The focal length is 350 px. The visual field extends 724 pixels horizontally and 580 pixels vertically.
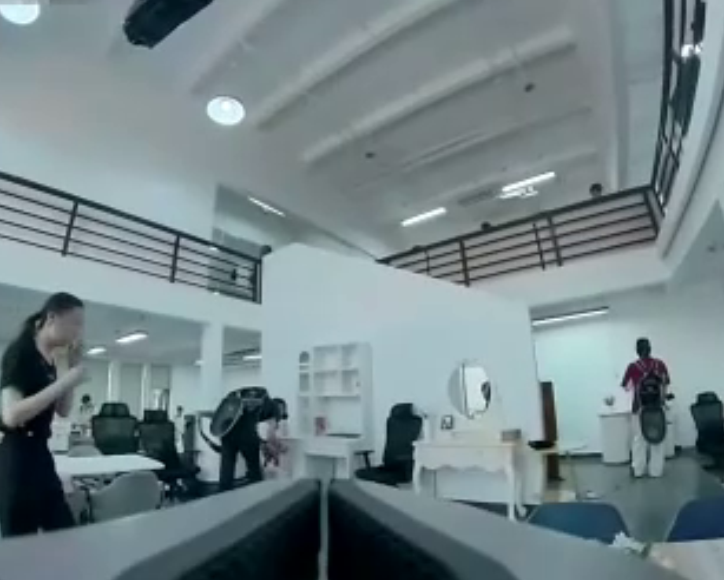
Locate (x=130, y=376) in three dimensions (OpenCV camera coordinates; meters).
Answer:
(-6.075, 2.229, 8.133)

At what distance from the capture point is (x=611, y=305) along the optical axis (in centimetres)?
491.9

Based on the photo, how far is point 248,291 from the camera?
6.30m

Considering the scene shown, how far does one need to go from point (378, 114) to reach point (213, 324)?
466.9 cm

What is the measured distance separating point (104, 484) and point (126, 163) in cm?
466.3

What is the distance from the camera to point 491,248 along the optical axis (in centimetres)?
548.0

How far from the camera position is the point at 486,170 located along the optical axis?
7.59 metres

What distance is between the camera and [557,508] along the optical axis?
1.03 metres

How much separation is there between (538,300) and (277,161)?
5436mm

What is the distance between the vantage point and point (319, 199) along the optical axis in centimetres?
773.3

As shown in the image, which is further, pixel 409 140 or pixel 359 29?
pixel 409 140

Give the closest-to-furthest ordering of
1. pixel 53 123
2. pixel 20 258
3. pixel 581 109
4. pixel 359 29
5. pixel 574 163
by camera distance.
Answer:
pixel 20 258 < pixel 53 123 < pixel 359 29 < pixel 581 109 < pixel 574 163

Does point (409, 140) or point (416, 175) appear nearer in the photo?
point (409, 140)

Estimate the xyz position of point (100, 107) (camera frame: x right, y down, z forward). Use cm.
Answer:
(-386.6, -282.4, 428.0)

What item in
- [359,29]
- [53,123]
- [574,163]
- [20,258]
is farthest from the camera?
[574,163]

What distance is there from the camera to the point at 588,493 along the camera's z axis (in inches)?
123.94

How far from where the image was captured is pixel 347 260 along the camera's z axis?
4908 millimetres

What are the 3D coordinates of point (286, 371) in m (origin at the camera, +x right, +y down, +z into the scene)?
(-1.097, 1.186, 5.028)

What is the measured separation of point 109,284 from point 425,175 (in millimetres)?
6501

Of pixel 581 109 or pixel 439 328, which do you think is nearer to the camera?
pixel 439 328

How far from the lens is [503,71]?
525.3 centimetres

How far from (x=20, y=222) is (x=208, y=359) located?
3.20 m

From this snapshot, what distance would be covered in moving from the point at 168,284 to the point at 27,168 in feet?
8.29
